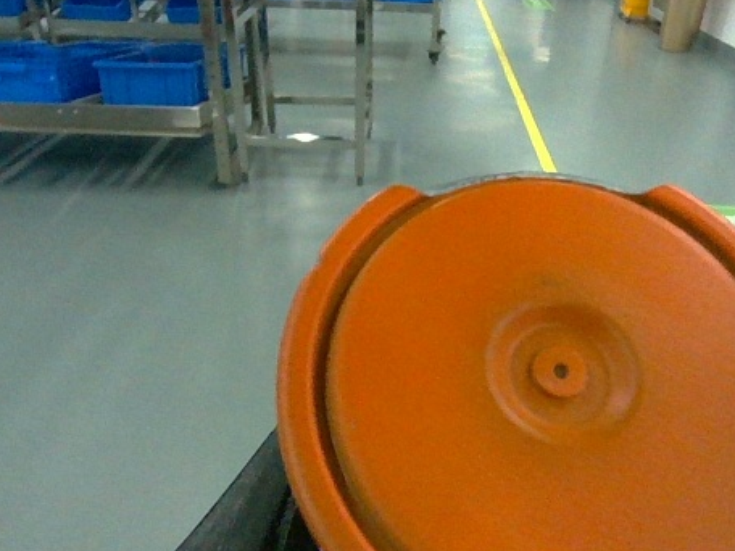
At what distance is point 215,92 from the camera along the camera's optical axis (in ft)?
7.723

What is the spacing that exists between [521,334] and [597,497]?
0.019 metres

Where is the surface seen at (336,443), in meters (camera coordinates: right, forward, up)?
(-0.003, 0.069, -0.018)

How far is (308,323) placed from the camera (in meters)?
0.071

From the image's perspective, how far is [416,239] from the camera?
7.0 cm

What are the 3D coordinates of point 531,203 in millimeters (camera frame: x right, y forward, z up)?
(18, 69, 8)

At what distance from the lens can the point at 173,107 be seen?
2267 millimetres

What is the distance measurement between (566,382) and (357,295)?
24 mm

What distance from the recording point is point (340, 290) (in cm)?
7.1

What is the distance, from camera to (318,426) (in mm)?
70

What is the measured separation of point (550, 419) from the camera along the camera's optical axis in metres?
0.069

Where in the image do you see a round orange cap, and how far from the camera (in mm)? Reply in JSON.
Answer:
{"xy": [563, 403], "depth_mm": 69}

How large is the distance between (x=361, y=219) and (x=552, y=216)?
0.021 meters

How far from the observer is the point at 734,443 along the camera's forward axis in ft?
0.216

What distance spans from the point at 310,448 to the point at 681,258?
44mm
